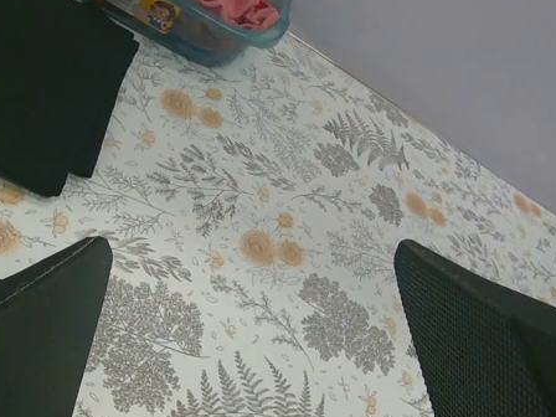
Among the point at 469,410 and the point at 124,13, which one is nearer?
the point at 469,410

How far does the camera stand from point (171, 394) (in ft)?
1.25

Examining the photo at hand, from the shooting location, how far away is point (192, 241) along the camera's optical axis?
457 millimetres

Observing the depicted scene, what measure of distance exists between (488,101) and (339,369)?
518 mm

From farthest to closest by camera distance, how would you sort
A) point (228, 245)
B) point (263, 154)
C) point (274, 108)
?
point (274, 108) > point (263, 154) > point (228, 245)

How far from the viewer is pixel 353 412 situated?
46.8cm

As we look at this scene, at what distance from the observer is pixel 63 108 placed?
42.4 cm

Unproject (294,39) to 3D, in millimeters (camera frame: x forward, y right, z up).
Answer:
(721, 25, 253)

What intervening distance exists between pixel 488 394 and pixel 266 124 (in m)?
0.52

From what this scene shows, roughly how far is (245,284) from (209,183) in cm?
11.2

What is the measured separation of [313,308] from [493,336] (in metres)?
0.41

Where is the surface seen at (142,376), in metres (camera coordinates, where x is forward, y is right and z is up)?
(0.374, -0.105, -0.130)

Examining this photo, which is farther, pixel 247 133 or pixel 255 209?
pixel 247 133

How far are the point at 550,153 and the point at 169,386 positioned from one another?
0.75 metres

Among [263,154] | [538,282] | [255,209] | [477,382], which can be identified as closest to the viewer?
[477,382]

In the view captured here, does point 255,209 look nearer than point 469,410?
No

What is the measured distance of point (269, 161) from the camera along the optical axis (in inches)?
22.28

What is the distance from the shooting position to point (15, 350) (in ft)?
0.30

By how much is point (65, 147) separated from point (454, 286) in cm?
37.9

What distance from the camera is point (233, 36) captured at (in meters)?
0.51

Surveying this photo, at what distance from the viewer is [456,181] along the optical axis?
0.78 meters

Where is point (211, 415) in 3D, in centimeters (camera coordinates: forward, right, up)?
(39.1, -5.3, -16.5)

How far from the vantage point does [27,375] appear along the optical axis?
0.320 feet
